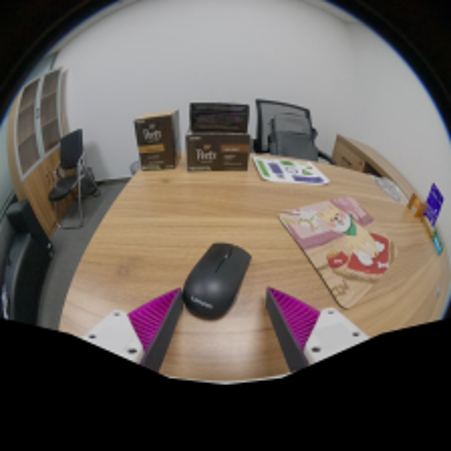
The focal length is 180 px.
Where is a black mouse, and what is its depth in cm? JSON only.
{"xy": [212, 286], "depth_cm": 17.5}
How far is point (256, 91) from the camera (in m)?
1.161
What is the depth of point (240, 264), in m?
0.208
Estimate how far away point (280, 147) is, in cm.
96.3
